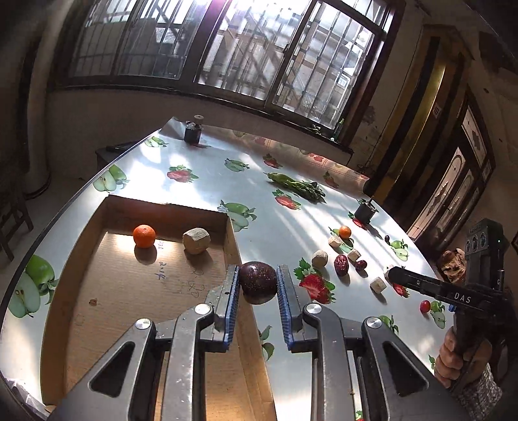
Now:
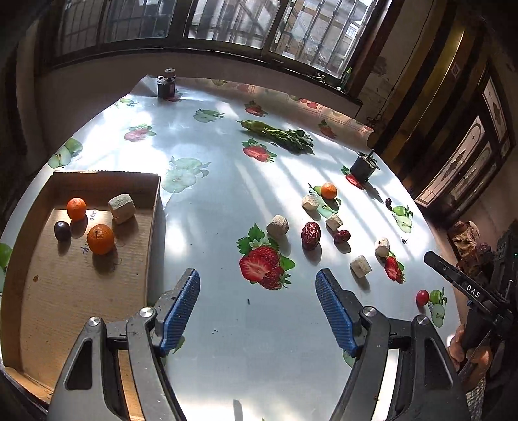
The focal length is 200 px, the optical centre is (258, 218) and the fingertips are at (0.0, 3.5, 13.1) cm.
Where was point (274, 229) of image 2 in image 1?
[318, 260]
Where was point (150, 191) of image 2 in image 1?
[217, 228]
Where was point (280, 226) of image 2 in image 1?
[323, 258]
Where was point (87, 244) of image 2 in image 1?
[163, 270]
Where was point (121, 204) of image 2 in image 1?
[201, 236]
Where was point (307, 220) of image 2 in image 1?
[335, 254]
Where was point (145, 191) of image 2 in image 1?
[212, 228]
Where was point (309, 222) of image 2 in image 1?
[340, 255]
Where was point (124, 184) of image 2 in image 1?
[190, 219]
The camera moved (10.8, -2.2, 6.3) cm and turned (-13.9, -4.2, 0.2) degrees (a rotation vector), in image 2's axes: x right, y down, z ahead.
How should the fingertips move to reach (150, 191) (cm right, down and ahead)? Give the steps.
Match in image 1: (217, 228)
Lens distortion: too large to triangulate
Depth by eye ≈ 24.8 cm
Right of the camera ≈ -15.1 cm
Down from the camera ≈ -3.7 cm
Offset = (right, down, depth) − fingertips = (-15.1, -3.7, 24.8) − (0.0, 3.5, 13.1) = (-15.1, -7.2, 11.7) cm
Between the fingers? no
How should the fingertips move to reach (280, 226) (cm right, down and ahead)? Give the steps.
Match in image 1: (323, 258)
Lens distortion: too large to triangulate
Depth by eye ≈ 25.9 cm
Right of the camera = (x − centre x) × depth ÷ focal length = (280 − 258) × 25.9 ÷ 200 = 2.8 cm
Down from the camera = (y − centre y) × depth ÷ focal length = (226 − 218) × 25.9 ÷ 200 = 1.0 cm
Offset = (right, down, depth) − fingertips = (2.8, 1.0, 25.9) − (0.0, 3.5, 13.1) = (2.8, -2.5, 12.8) cm
Between the fingers? no
